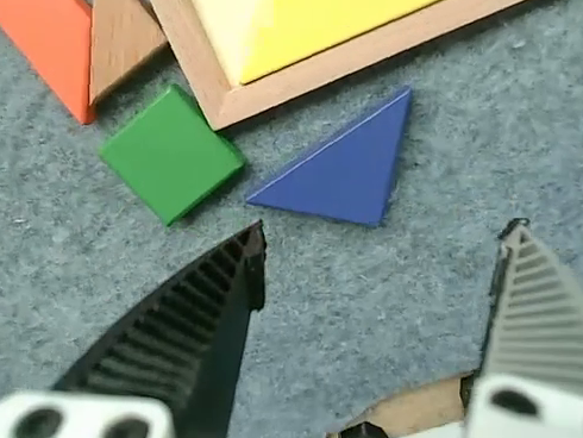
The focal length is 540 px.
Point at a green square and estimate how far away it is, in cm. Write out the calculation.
Position in the image: (170, 151)
Edges: (134, 114), (208, 195)
Apparent size = sqrt((208 - 134)**2 + (195 - 114)**2) = 110 px
Real size ~ 3.5 cm
Depth = focal length * real size / apparent size = 540 * 3.5 / 110 = 17.2 cm
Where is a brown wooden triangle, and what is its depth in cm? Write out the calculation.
Position in the image: (120, 25)
Edges: (92, 29), (162, 31)
Apparent size = sqrt((162 - 92)**2 + (31 - 29)**2) = 70 px
Real size ~ 2.2 cm
Depth = focal length * real size / apparent size = 540 * 2.2 / 70 = 17.0 cm
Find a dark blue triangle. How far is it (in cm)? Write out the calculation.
Position in the image: (345, 167)
Edges: (326, 141), (380, 223)
Apparent size = sqrt((380 - 326)**2 + (223 - 141)**2) = 98 px
Real size ~ 3.3 cm
Depth = focal length * real size / apparent size = 540 * 3.3 / 98 = 18.2 cm
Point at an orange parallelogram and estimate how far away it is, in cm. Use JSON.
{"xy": [31, 7], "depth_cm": 16.7}
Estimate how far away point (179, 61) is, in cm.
16.7
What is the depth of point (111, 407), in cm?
7.3
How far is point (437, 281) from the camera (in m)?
0.189
